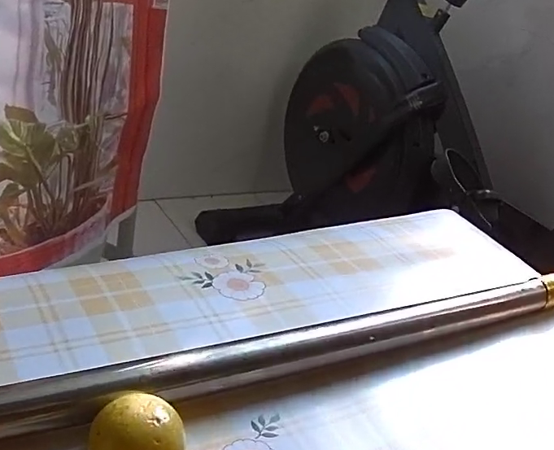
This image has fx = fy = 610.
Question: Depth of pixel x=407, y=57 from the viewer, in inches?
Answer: Around 46.6 inches

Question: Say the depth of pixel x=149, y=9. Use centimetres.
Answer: Around 90.2 centimetres

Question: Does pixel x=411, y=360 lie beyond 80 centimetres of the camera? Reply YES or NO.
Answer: NO

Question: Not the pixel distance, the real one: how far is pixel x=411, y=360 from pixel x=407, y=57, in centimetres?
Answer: Around 90.2 centimetres

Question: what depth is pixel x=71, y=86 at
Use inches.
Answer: Around 31.8 inches

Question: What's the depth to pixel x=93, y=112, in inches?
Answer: Around 34.3 inches

